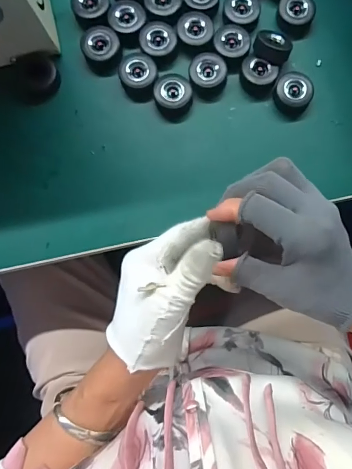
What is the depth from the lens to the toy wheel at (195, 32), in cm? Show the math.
Edges: (195, 11), (195, 54)
Physical size across the view ≈ 4.3 cm
Size in the image = 54 − 11 = 43 px
Focal length ≈ 370 px
Distance = focal length × physical size ÷ size in the image = 370 × 4.3 ÷ 43 = 37.0 cm
